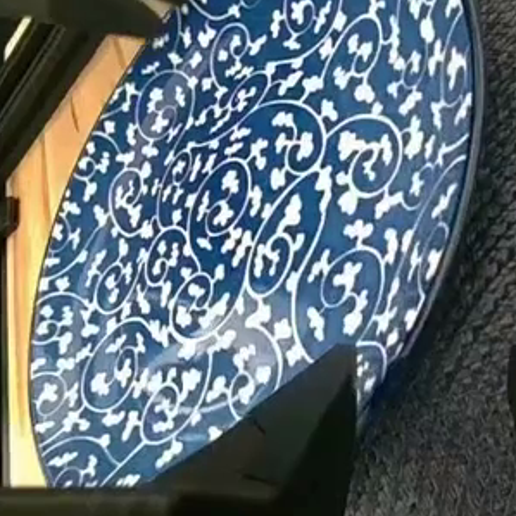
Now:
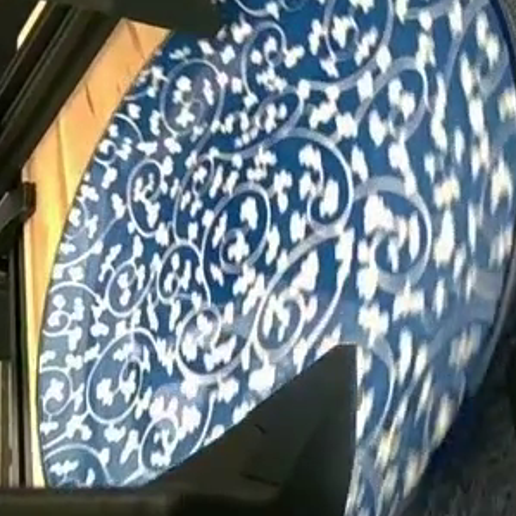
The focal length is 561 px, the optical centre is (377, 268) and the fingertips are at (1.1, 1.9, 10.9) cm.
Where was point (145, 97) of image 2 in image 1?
[120, 113]
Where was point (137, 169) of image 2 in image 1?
[116, 180]
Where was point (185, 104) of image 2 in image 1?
[158, 112]
